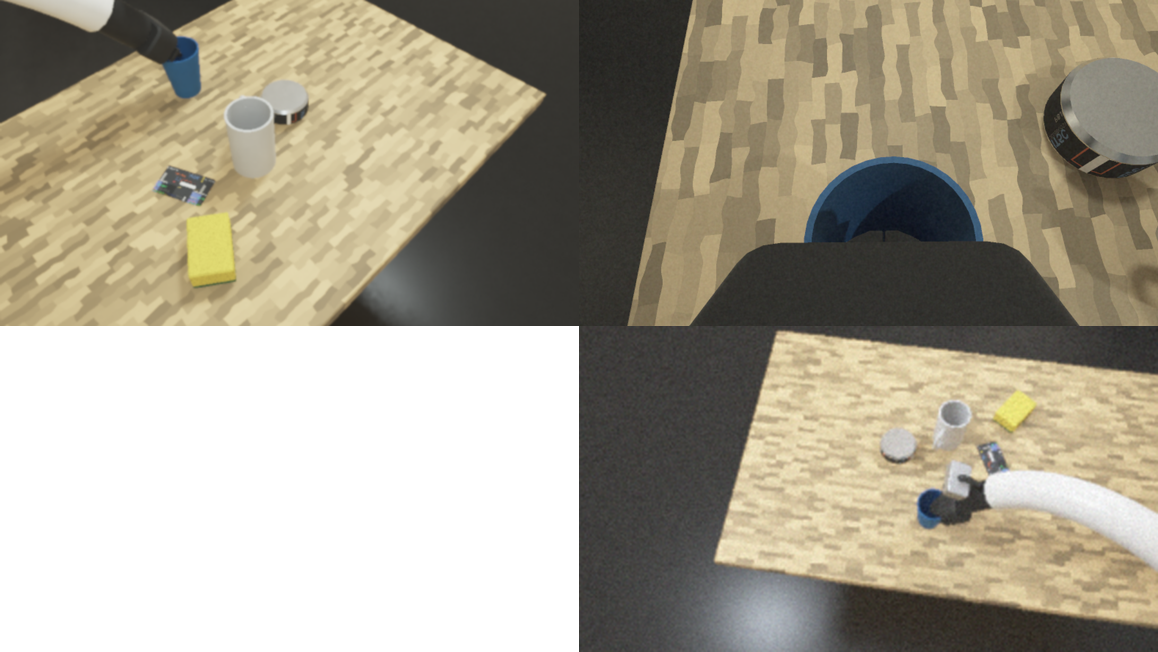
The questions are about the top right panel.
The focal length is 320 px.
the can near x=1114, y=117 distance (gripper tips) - 181 millimetres
